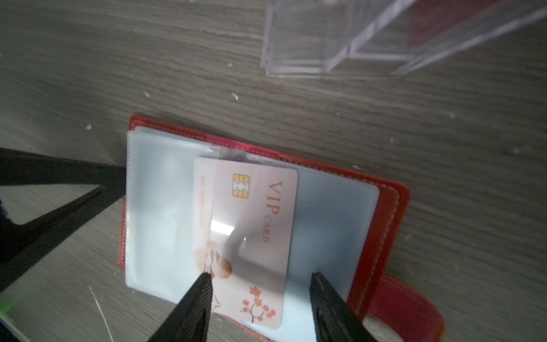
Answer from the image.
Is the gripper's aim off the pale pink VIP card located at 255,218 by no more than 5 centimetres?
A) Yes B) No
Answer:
A
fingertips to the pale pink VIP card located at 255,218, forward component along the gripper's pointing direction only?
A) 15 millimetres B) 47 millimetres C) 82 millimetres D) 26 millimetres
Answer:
A
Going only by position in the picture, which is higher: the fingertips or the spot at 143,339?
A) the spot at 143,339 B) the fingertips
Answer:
B
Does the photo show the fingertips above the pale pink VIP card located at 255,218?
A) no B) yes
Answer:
A
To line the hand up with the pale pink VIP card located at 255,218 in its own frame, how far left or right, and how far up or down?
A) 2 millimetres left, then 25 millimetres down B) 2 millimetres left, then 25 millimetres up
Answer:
B
